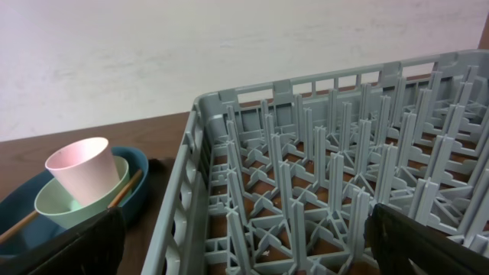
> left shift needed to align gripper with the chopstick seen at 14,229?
Yes
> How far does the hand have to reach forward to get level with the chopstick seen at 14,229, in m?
0.141 m along the approach axis.
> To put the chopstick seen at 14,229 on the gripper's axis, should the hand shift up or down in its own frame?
It's down.
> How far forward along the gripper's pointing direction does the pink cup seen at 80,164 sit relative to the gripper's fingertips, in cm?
18.8 cm forward.
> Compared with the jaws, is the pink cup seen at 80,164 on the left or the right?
left
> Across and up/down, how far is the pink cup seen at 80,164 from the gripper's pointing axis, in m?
The gripper should go 0.200 m left and 0.086 m down.
